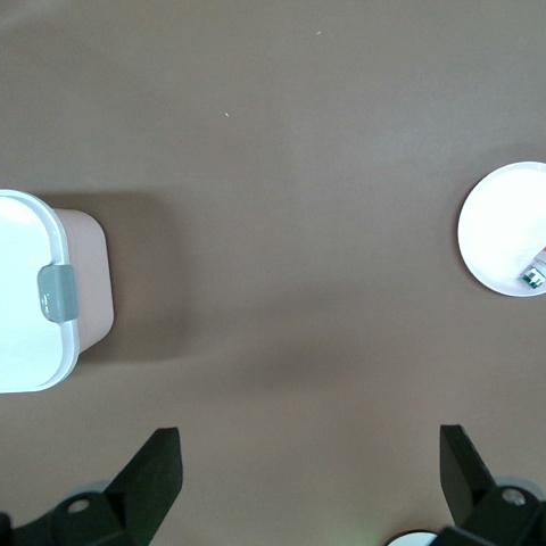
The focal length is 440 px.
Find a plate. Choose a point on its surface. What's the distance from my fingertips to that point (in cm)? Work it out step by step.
Where the fingertips would meet: pixel (310, 435), depth ≈ 16.4 cm
Plate: pixel (506, 226), depth ≈ 61.4 cm
Forward = object depth - fingertip depth = 61.4 - 16.4 = 45.0 cm
Right of the fingertips ≈ 24.4 cm
Down from the fingertips ≈ -12.7 cm
Total distance = √(forward² + right² + down²) = √(45.0² + 24.4² + (-12.7)²) = 52.7 cm
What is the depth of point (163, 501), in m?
0.135
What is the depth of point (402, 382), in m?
0.657
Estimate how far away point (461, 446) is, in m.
0.130
